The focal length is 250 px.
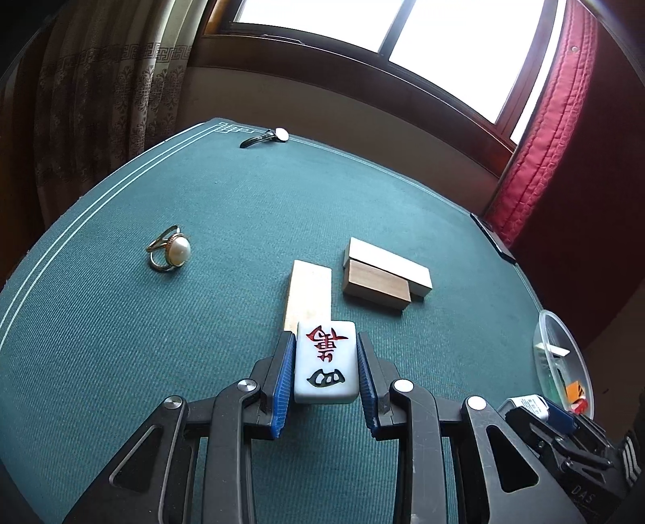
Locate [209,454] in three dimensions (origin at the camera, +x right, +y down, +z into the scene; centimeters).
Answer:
(-2.9, 4.7, 4.6)

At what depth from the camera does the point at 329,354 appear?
0.354 feet

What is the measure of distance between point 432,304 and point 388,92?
606 millimetres

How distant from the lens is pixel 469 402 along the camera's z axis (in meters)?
0.063

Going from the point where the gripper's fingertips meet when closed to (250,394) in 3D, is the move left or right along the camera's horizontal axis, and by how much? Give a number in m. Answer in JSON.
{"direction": "left", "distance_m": 0.024}

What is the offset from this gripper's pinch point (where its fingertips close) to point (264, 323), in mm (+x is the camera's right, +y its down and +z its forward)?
(-39, -1, 29)

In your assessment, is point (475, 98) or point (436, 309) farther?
point (475, 98)

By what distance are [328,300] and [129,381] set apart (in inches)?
5.58

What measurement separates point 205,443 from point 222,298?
0.098 meters

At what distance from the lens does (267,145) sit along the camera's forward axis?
1.280 feet

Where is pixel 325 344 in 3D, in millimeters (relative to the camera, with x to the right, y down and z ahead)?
(1, 33, 111)

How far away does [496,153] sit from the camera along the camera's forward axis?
589 millimetres

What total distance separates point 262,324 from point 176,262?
3.02 inches

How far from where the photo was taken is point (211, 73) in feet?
1.622

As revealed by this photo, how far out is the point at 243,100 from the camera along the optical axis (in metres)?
0.557

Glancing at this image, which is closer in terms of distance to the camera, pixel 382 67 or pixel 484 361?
pixel 484 361

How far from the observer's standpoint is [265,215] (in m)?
0.243

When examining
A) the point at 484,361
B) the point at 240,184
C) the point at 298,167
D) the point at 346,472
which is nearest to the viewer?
the point at 346,472

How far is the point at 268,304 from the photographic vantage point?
6.75 inches

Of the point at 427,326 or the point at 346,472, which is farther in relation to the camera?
the point at 427,326

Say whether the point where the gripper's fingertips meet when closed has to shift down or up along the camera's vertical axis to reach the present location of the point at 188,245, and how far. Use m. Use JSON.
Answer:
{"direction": "up", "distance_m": 0.055}

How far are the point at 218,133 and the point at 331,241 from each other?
33.5 cm

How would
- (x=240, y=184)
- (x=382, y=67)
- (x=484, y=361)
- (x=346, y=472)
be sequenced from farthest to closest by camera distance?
1. (x=382, y=67)
2. (x=240, y=184)
3. (x=484, y=361)
4. (x=346, y=472)

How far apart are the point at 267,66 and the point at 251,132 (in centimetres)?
29.4

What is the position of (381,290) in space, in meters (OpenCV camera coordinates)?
(0.048, 0.014, 0.200)

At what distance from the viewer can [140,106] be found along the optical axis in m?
0.416

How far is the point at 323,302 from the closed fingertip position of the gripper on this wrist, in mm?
42
